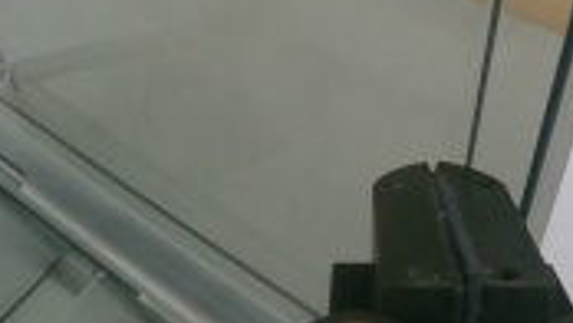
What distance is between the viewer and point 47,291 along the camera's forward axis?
0.780 ft

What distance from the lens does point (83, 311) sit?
187mm

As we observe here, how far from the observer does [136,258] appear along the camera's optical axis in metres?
0.238

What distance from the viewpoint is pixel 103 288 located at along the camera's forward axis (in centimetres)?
18.9

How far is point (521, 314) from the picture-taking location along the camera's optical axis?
74 millimetres

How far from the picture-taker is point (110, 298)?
193 mm

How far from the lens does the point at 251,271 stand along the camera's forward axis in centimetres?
23.1

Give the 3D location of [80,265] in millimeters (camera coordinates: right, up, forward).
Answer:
(-66, -34, 241)

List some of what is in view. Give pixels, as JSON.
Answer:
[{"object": "raised lid", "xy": [215, 47]}]

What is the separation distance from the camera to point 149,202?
250 millimetres
